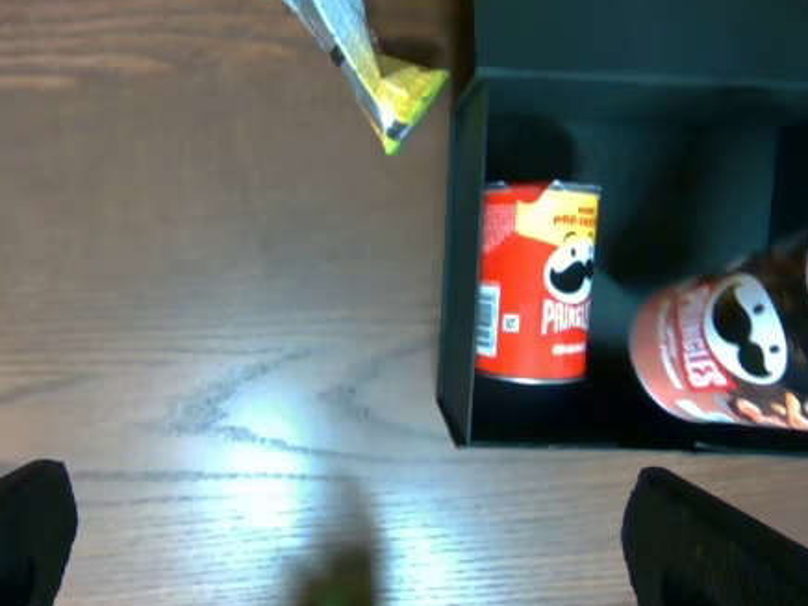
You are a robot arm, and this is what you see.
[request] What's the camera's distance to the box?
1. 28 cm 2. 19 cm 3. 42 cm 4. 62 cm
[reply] 1.
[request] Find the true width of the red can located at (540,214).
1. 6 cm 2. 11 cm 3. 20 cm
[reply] 1.
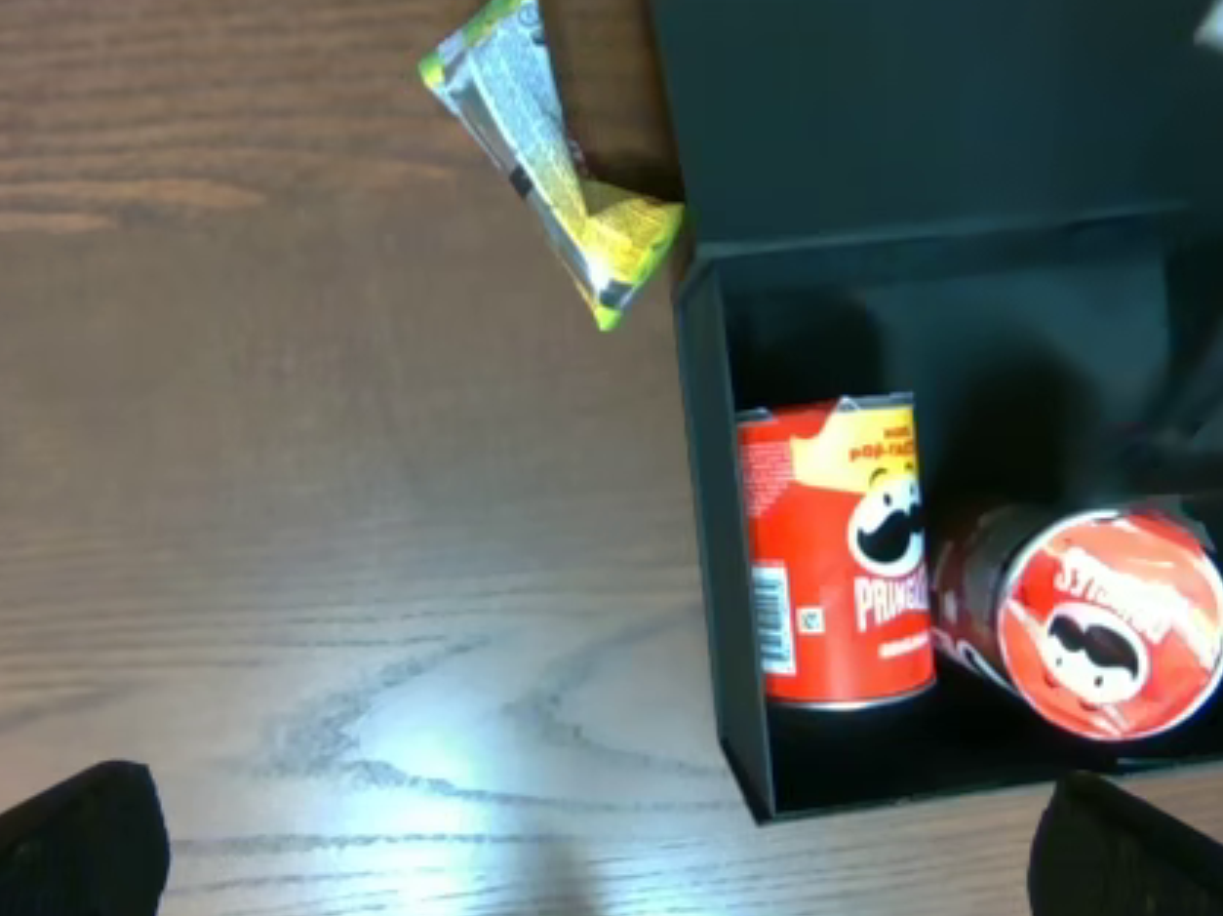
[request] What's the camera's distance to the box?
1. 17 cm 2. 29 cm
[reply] 2.
